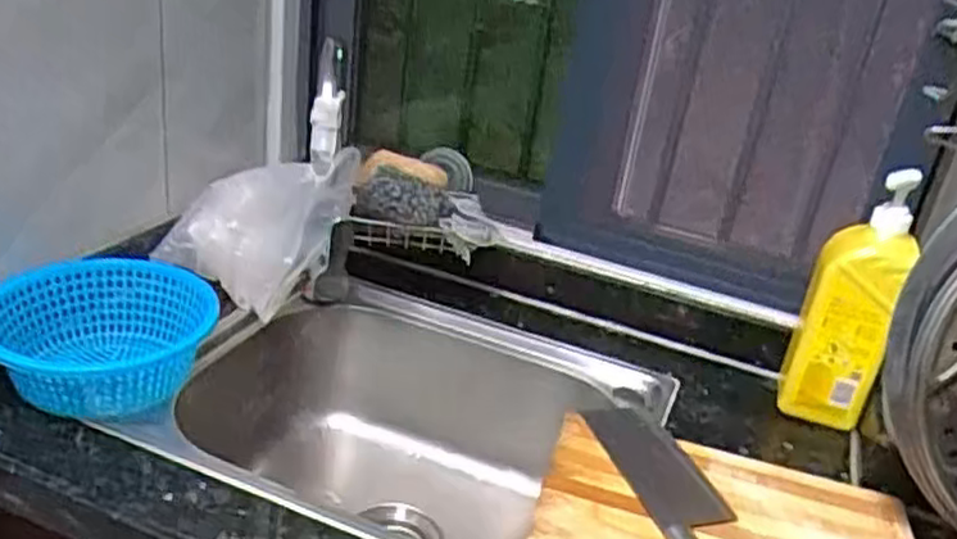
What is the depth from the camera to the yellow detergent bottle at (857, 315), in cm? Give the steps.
Edges: (898, 169), (811, 421)
Physical span across the line of sight ~ 27.9 cm
Span in pixels = sqrt((898 - 811)**2 + (421 - 169)**2) = 267 px
Focal length ~ 850 px
Distance = focal length * physical span / span in pixels = 850 * 27.9 / 267 = 88.8 cm
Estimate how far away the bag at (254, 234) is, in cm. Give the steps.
Edges: (356, 148), (235, 304)
Physical span across the line of sight ~ 21.9 cm
Span in pixels = sqrt((356 - 235)**2 + (304 - 148)**2) = 197 px
Distance = focal length * physical span / span in pixels = 850 * 21.9 / 197 = 94.5 cm
